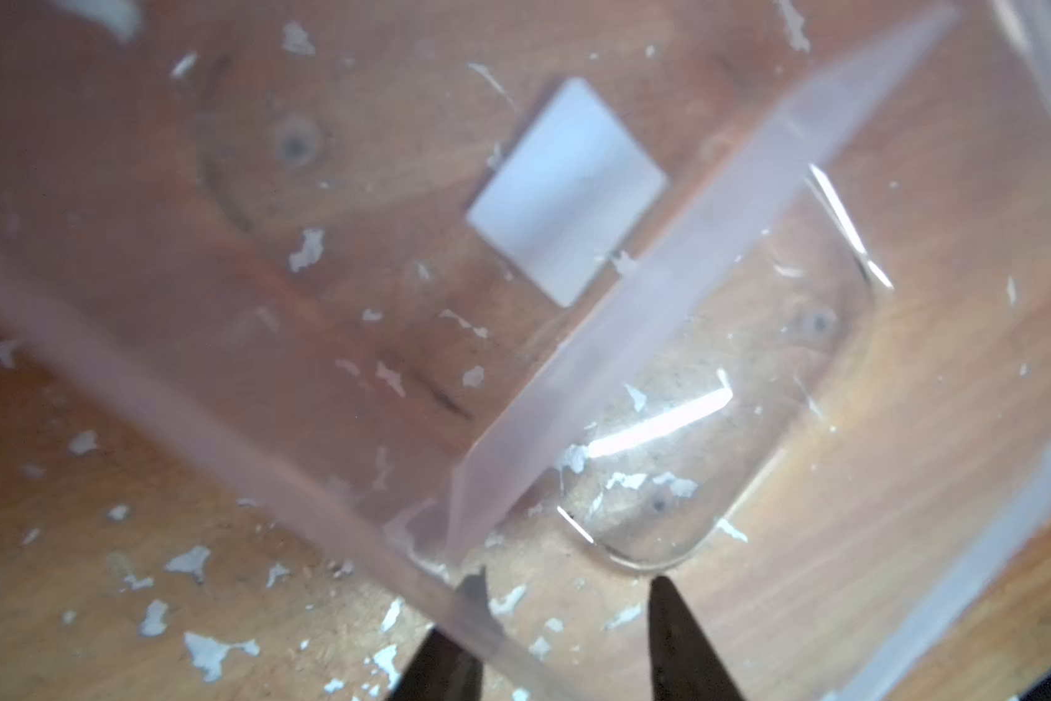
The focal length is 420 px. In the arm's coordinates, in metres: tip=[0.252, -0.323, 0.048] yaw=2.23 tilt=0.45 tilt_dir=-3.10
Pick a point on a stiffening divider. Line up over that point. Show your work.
Stiffening divider: at (635, 311)
Spot straight below the gripper: (532, 530)
Offset right in the picture ≈ 0.032 m
Offset up in the picture ≈ 0.061 m
Picture right, in the arm's axes = (cos(yaw), sin(yaw)) = (cos(2.23), sin(2.23)) = (-0.612, 0.790)
Picture up, in the arm's axes = (-sin(yaw), cos(yaw)) = (-0.790, -0.612)
Move = offset right * picture right + offset up * picture up = 0.032 * (-0.612, 0.790) + 0.061 * (-0.790, -0.612) = (-0.068, -0.012) m
Goal = tip + move = (0.252, -0.323) + (-0.068, -0.012) = (0.184, -0.335) m
Length of the move = sqrt((-0.068)^2 + (-0.012)^2) = 0.069 m
Lined up before moving (within 0.02 m)? 0.069 >= 0.02, so no
